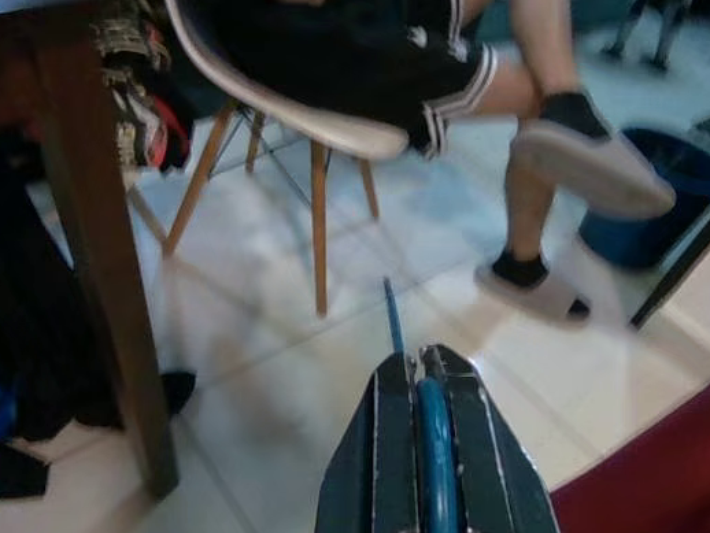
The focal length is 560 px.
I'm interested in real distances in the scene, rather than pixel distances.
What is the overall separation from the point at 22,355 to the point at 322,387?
453mm

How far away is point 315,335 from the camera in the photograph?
3.474 feet

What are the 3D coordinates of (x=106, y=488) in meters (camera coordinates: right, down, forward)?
(-0.364, 0.326, 0.825)

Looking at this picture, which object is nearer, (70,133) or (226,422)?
(70,133)

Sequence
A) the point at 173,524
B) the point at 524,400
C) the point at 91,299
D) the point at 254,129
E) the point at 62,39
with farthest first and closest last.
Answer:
1. the point at 254,129
2. the point at 524,400
3. the point at 173,524
4. the point at 91,299
5. the point at 62,39

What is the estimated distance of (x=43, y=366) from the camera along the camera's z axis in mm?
803

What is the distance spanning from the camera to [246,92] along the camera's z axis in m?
0.843

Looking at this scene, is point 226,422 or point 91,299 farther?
point 226,422

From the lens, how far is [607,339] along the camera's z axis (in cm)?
114.7

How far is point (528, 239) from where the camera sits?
1.100 meters

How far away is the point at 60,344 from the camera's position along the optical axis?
2.568ft

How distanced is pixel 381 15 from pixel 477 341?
619mm

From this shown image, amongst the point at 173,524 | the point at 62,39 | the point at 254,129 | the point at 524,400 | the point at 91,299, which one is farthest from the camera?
the point at 254,129

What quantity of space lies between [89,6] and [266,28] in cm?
51.5

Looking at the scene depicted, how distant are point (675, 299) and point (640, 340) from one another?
4.47 inches

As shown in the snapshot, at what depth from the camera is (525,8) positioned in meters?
0.912

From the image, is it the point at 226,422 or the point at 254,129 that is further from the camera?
the point at 254,129

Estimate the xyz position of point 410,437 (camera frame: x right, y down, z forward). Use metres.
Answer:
(0.008, 0.024, 0.079)

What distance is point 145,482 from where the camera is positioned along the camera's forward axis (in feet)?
2.673

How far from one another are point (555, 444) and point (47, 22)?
0.920m

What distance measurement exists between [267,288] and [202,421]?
0.312 meters

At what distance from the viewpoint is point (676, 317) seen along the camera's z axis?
1.104 meters

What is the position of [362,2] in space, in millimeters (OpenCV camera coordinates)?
(12, -397, 847)
